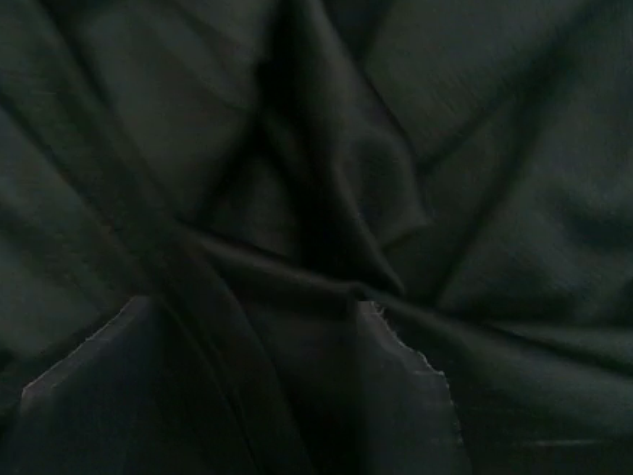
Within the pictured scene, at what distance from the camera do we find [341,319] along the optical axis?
0.14 metres

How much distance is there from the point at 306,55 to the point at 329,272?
0.170ft

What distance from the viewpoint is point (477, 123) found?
13.8cm

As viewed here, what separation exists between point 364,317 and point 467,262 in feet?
0.10

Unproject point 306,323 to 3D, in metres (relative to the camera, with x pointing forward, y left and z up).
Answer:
(0.144, 0.003, -0.022)

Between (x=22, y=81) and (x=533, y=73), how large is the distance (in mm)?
123

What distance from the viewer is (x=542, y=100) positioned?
136 millimetres

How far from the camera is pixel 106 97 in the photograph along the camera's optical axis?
0.446ft

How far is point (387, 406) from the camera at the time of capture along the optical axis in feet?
0.34

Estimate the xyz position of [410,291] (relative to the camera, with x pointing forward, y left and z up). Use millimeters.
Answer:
(143, -23, -14)

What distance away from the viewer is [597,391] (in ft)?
0.45

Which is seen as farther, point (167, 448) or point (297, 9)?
point (167, 448)

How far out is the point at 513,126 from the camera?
13.8cm

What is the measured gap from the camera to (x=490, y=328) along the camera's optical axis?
140 millimetres

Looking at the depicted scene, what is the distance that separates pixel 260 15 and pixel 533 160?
0.07m

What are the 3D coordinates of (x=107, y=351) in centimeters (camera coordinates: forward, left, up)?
(10.4, 3.9, -2.2)

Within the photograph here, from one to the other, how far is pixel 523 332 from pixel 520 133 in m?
0.05

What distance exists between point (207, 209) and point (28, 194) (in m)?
0.05

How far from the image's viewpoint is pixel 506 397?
0.14 meters
